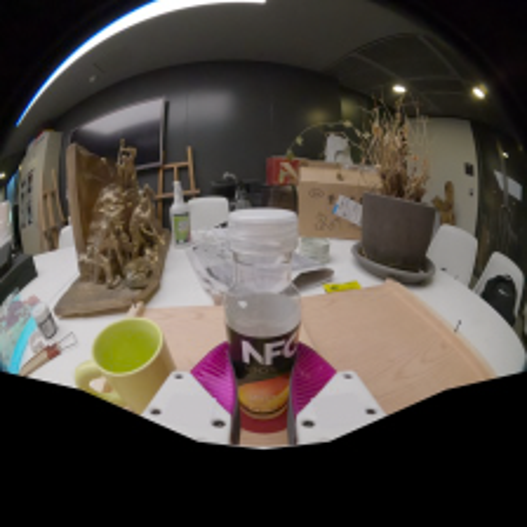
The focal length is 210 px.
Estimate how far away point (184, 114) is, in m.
1.752
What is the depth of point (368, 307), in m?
0.349
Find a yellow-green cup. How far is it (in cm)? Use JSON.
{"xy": [135, 358], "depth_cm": 17.9}
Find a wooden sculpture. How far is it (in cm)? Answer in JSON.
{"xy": [118, 267], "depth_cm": 36.6}
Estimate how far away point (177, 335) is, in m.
0.284
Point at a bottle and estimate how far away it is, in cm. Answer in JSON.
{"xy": [259, 304], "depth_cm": 9.9}
